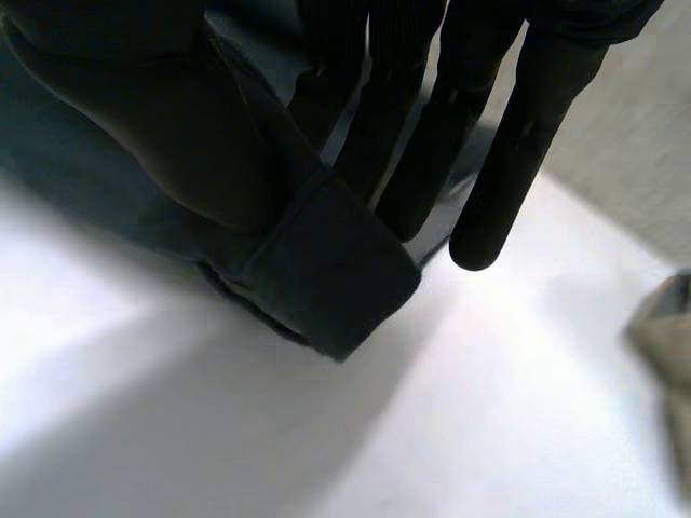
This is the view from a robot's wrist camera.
Prompt: The point at (96, 267) vs the point at (42, 420): how much deeper into the scene is the first?
(1) 4 centimetres (2) 5 centimetres (3) 8 centimetres
Response: 1

Prompt: Can you tell if the point at (337, 369) is closer to the camera than the point at (649, 460)?
(1) No (2) Yes
Response: 2

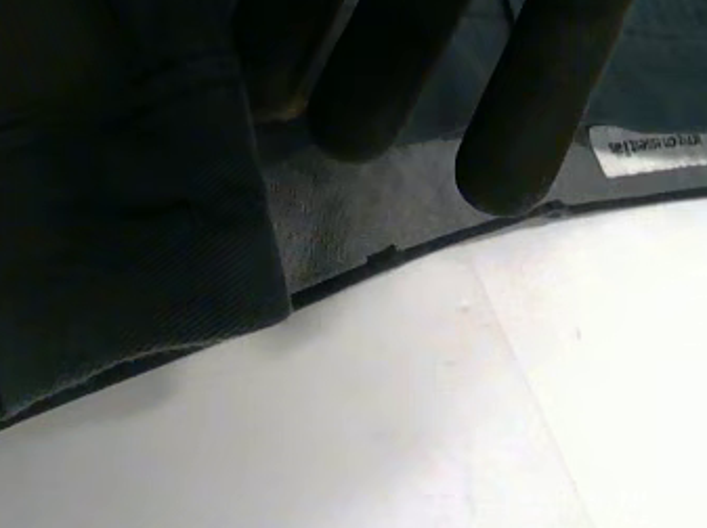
Prompt: The point at (317, 223) vs the point at (206, 516): how much deeper into the scene is the first?
(1) 3 centimetres (2) 5 centimetres (3) 11 centimetres (4) 7 centimetres
Response: 1

Prompt: Can you tell if the point at (651, 353) is closer to the camera than the point at (122, 384)?
(1) Yes (2) No
Response: 2

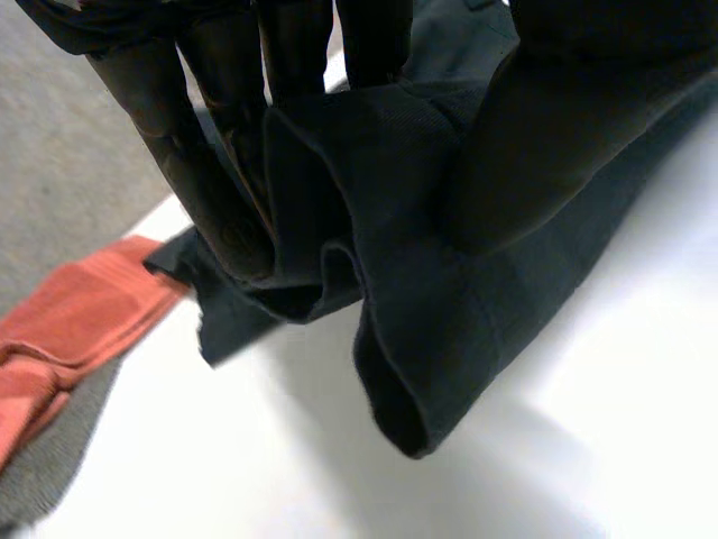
Prompt: The point at (82, 218) vs the point at (266, 493): how much deeper into the scene is the first?
(1) 59 centimetres (2) 102 centimetres (3) 34 centimetres
Response: 3

Prompt: Can you tell if the point at (180, 338) is closer to the camera than the point at (618, 243)?
(1) Yes (2) No
Response: 2

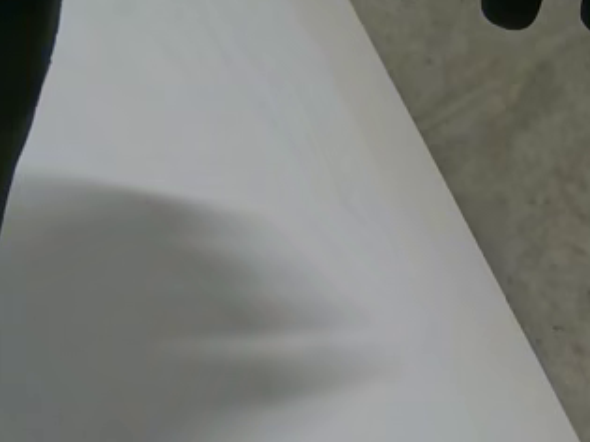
Prompt: Can you tell if the point at (506, 412) is closer to the camera than the point at (184, 384)?
(1) Yes (2) No
Response: 2

